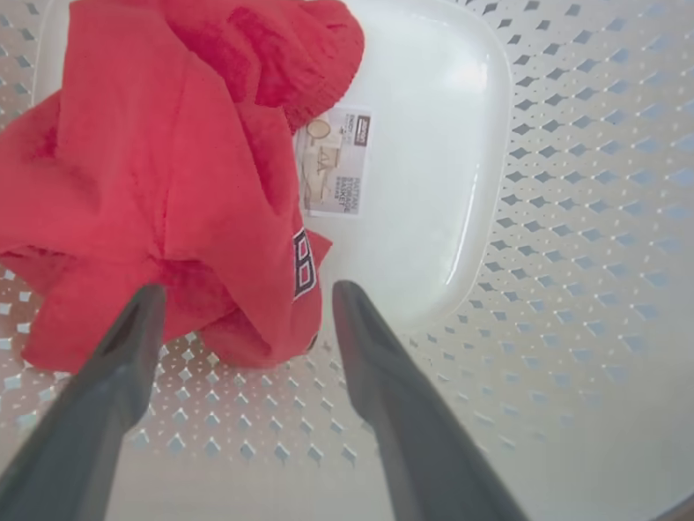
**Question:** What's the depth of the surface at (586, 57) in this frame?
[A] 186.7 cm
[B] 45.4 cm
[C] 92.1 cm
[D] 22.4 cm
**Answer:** D

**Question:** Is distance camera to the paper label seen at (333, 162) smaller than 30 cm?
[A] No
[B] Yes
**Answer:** B

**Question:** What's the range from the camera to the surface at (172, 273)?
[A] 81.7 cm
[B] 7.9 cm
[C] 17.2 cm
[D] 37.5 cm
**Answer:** C

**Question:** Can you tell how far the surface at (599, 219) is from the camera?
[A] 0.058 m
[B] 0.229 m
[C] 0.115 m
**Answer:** B

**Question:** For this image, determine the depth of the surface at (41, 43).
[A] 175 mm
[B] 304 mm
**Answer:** A

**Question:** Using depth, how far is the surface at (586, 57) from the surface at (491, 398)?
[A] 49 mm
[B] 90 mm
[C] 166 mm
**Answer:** C

